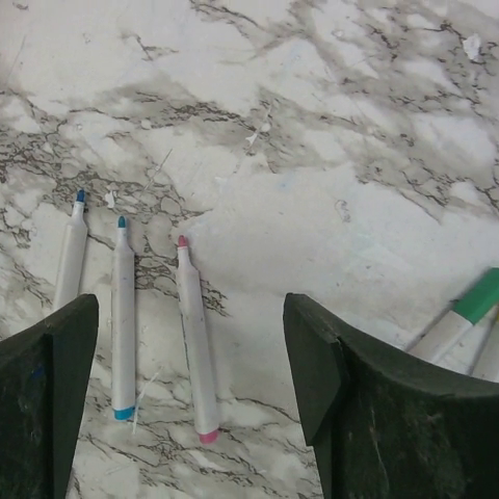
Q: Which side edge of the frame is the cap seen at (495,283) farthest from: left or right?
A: left
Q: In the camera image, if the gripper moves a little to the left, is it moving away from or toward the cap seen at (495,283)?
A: away from
